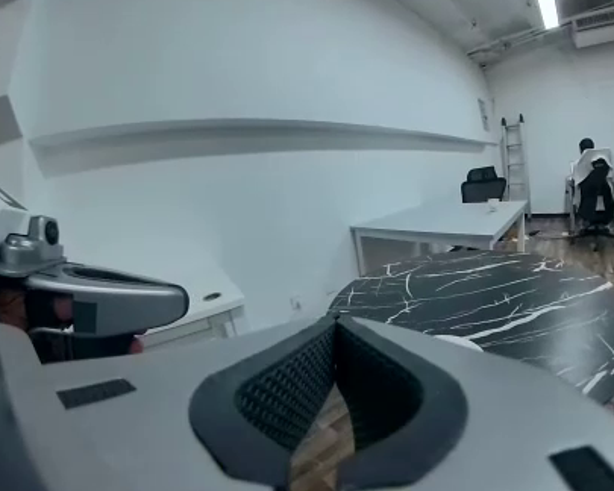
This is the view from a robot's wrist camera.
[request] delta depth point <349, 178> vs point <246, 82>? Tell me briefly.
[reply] About 59 cm further away.
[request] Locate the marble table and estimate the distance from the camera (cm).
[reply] <507, 299>, 46 cm
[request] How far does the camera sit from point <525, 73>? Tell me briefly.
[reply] Close to 213 cm.
